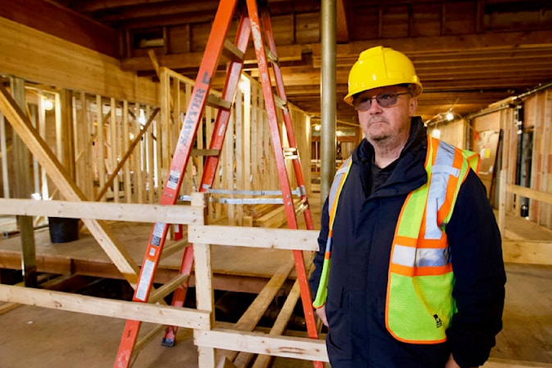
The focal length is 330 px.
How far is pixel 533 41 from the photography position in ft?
13.8

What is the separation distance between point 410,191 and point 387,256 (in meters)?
0.24

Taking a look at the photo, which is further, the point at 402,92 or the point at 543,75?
the point at 543,75

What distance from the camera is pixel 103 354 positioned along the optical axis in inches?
106

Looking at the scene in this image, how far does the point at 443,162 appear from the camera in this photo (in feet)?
3.76

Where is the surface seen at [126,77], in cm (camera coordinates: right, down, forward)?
(-260, -187, 591)

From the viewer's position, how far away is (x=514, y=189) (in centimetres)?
439

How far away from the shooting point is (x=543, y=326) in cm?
296

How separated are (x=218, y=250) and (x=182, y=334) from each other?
1.95 meters

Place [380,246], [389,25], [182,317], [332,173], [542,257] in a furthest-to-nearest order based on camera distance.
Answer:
1. [389,25]
2. [332,173]
3. [182,317]
4. [542,257]
5. [380,246]

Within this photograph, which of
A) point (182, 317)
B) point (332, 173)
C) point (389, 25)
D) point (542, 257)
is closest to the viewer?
point (542, 257)

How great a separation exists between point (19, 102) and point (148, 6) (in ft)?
6.86

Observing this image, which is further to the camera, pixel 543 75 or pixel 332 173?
pixel 543 75

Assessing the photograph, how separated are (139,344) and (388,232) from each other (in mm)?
1969

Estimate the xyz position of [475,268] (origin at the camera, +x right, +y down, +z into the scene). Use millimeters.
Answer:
(655, 277, 1054)

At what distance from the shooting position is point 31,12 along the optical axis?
163 inches

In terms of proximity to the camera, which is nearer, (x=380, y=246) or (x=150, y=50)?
(x=380, y=246)

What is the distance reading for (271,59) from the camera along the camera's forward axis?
7.65 ft

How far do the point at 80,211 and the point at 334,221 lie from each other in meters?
1.60

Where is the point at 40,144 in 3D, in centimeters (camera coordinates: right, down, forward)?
(-198, -33, 287)

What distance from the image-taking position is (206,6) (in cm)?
453

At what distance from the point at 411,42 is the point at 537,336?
3685 mm

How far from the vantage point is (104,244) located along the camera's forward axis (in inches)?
99.9
